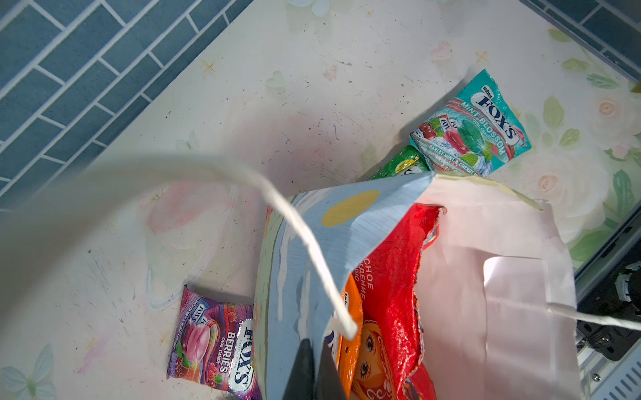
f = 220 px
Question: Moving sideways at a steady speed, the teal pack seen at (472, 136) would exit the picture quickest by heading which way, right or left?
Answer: right

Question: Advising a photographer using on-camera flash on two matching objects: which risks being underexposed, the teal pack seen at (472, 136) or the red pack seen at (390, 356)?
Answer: the teal pack

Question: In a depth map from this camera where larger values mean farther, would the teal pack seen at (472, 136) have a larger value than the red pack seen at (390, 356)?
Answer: yes

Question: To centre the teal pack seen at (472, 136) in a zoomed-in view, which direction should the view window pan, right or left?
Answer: right

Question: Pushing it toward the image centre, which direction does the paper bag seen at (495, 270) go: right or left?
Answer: left

